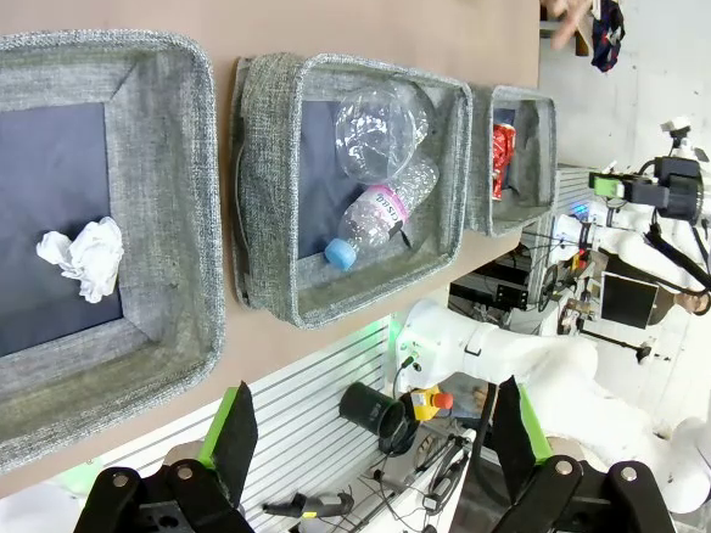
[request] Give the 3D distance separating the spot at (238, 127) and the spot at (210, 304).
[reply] around 146 mm
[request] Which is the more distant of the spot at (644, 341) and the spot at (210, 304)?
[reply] the spot at (644, 341)
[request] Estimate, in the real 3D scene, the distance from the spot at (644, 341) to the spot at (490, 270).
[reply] around 2009 mm
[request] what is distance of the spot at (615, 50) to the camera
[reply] around 1948 mm
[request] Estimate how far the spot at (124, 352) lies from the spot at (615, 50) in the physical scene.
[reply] around 2632 mm
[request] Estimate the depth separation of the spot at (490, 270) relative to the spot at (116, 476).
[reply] around 1934 mm
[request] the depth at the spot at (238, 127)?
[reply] around 333 mm
